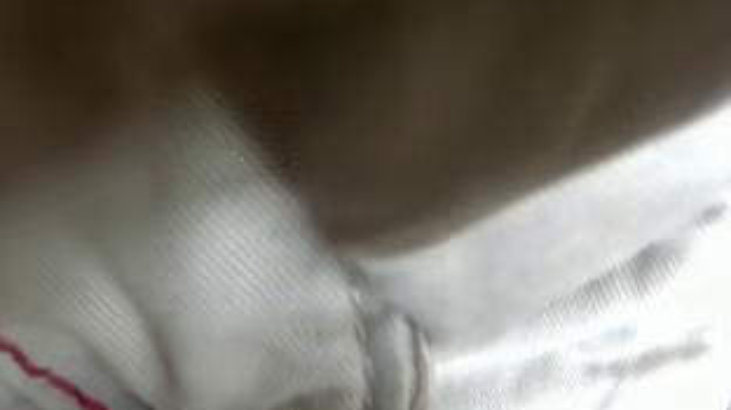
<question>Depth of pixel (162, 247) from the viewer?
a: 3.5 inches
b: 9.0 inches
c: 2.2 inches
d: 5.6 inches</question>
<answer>a</answer>
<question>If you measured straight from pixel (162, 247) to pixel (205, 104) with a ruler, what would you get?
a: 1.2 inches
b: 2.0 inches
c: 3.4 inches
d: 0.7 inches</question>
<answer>d</answer>
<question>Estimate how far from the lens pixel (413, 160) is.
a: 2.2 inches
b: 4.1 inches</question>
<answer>b</answer>
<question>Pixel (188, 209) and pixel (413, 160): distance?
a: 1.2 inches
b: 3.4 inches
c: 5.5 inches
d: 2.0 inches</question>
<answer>a</answer>
